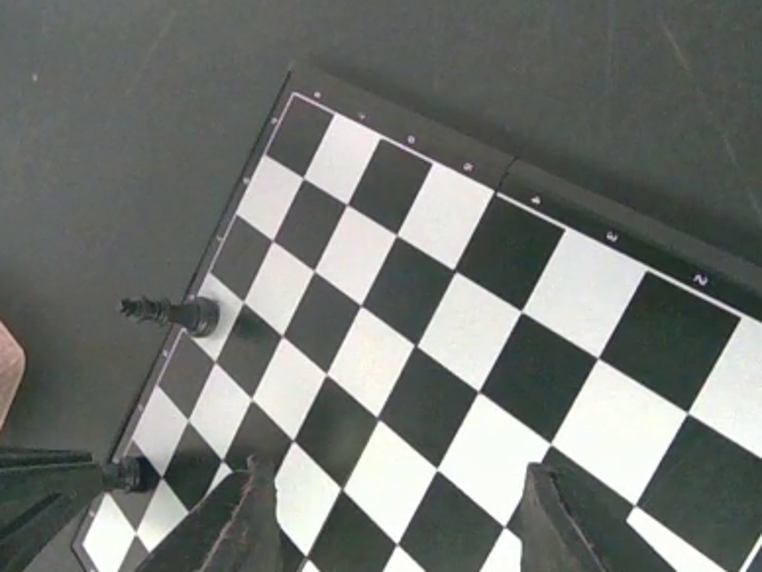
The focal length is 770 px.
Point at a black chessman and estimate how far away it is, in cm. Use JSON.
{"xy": [195, 315], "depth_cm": 35.5}
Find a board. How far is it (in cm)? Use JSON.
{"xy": [448, 317], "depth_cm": 27.9}
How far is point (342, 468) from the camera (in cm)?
29.4
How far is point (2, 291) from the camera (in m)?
0.539
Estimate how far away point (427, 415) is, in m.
0.276
